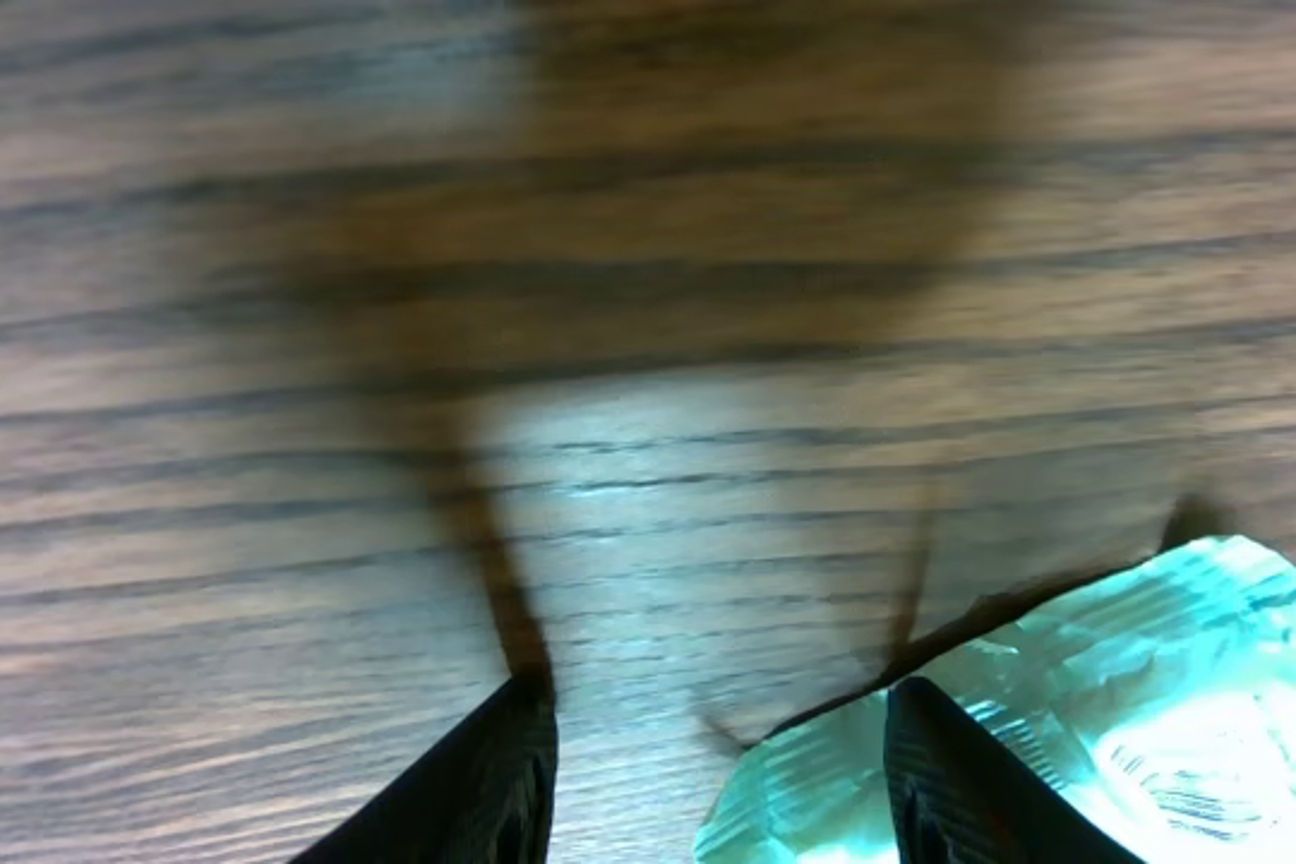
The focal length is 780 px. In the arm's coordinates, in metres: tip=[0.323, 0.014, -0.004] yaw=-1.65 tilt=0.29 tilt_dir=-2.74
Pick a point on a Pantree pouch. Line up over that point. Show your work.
Pantree pouch: pixel (1162, 687)
Spot straight below the gripper: (720, 677)
Gap right in the image ≈ 0.051 m
Gap up in the image ≈ 0.006 m
Image right, in the arm's axes = (cos(yaw), sin(yaw)) = (cos(-1.65), sin(-1.65)) = (-0.079, -0.997)
Image up, in the arm's axes = (-sin(yaw), cos(yaw)) = (0.997, -0.079)
Move = gap right × image right + gap up × image up = 0.051 × (-0.079, -0.997) + 0.006 × (0.997, -0.079) = (0.002, -0.051) m
New position = tip + move = (0.323, 0.014) + (0.002, -0.051) = (0.325, -0.037) m
Length of the move = √(0.002² + (-0.051)²) = 0.051 m
Lined up before moving (within 0.02 m)? 0.051 ≥ 0.02, so no
